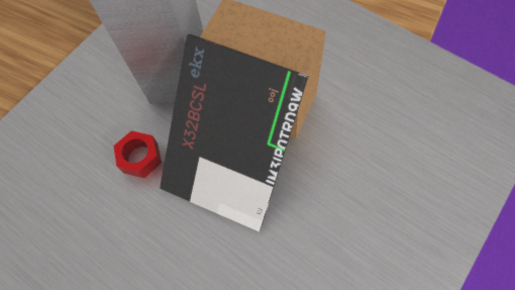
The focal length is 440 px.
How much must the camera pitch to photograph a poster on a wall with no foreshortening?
67 deg
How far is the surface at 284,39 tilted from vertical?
90 deg
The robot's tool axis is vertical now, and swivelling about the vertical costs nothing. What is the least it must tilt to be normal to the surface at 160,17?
90 deg
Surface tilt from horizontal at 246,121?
47 deg
